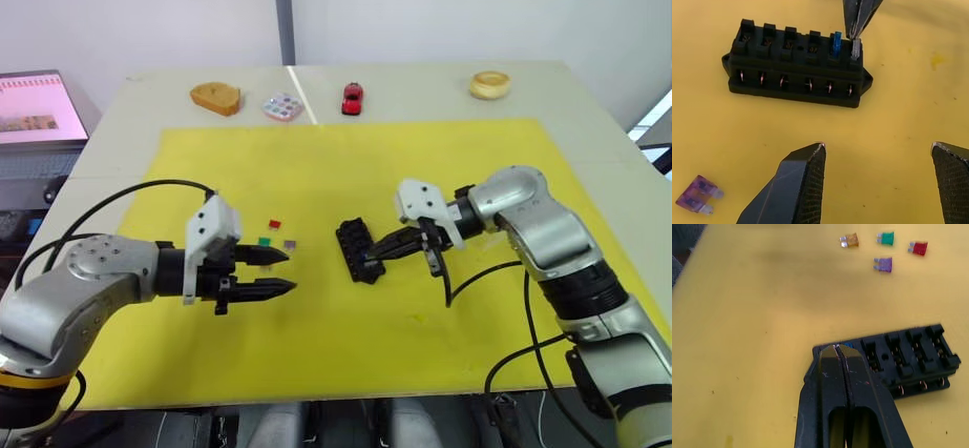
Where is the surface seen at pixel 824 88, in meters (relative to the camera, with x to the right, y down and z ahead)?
(0.003, -0.017, 0.202)

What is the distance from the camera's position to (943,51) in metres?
0.26

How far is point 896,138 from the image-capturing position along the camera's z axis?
0.20 m

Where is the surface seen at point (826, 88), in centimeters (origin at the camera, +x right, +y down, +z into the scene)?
(0.4, -1.6, 20.2)

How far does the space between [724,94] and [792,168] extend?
0.514ft

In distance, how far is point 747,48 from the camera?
7.82 inches

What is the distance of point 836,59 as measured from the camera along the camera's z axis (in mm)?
192

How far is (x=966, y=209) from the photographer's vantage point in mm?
68

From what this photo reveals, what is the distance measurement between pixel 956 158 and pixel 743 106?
16.4cm

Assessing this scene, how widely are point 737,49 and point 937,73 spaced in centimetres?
16.2

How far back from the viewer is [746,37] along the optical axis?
0.20 meters

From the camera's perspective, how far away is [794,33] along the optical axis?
204 millimetres

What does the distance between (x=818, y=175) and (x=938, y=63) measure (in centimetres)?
20.4

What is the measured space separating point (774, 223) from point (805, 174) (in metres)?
0.01

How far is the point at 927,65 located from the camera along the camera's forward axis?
9.70 inches

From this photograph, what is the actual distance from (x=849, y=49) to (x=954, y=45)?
129mm

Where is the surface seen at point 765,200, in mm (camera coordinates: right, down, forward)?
(-13, 20, 67)

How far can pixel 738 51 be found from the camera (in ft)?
0.64
